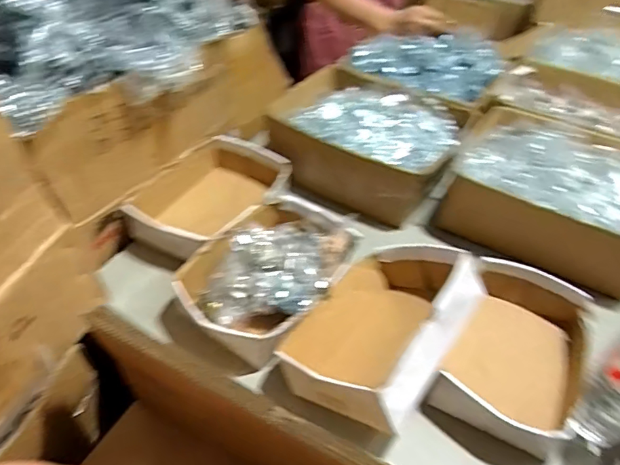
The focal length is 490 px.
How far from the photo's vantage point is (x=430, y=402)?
60.1 cm

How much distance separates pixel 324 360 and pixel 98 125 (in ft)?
1.45

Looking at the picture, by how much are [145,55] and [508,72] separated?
0.76 meters

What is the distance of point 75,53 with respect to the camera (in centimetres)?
61.0

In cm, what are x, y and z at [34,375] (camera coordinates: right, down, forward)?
(-32.3, 16.8, 57.1)

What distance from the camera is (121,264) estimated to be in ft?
2.48

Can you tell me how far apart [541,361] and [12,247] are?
2.199 ft

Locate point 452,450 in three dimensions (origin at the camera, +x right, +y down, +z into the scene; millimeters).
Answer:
(168, 257, 574)

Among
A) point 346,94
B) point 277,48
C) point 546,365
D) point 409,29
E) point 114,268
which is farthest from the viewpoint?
point 277,48

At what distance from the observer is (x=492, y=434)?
0.58 metres

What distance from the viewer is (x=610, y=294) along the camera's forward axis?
2.466 ft

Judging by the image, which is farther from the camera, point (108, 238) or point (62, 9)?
point (108, 238)

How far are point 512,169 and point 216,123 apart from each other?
0.54 metres

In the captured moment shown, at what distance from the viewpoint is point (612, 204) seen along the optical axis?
2.446ft

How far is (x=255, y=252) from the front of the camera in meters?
0.69

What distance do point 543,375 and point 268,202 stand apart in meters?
0.47

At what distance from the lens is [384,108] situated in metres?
0.94

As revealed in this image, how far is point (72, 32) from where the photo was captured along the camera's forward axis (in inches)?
23.91

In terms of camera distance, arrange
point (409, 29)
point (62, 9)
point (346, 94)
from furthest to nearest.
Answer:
point (409, 29), point (346, 94), point (62, 9)

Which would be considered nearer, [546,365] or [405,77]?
[546,365]

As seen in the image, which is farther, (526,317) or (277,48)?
(277,48)

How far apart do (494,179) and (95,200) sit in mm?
621

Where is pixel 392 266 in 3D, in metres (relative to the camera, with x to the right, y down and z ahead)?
(0.122, 0.050, 0.722)
